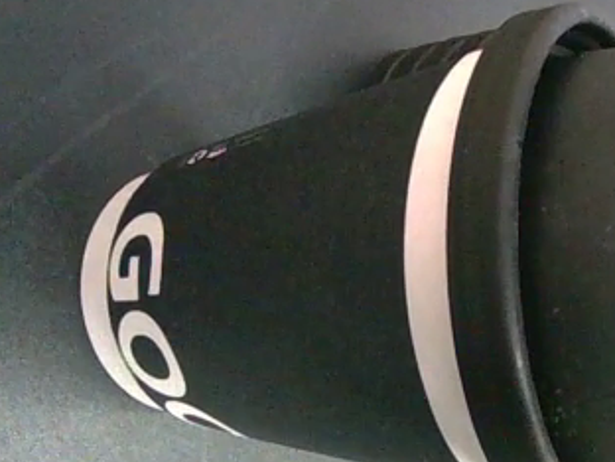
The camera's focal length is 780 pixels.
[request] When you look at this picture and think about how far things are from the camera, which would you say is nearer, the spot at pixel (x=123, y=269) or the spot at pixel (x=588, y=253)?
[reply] spot at pixel (x=588, y=253)
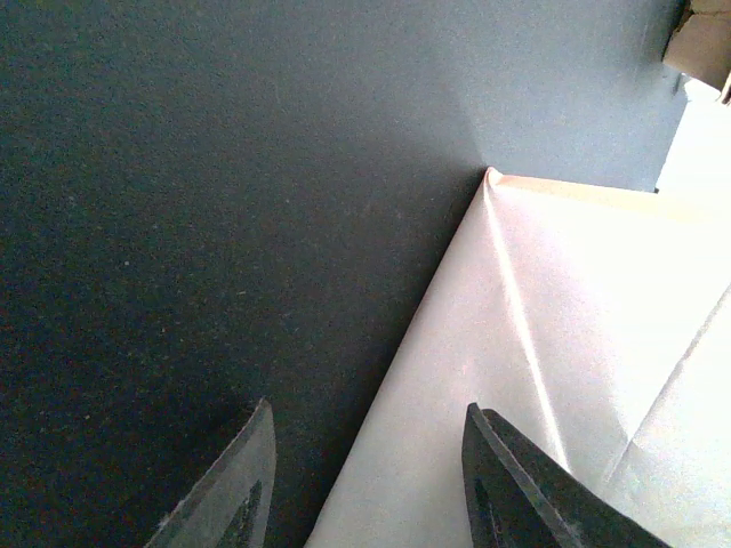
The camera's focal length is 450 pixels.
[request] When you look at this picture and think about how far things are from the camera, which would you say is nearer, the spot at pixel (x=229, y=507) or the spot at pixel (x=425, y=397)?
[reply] spot at pixel (x=229, y=507)
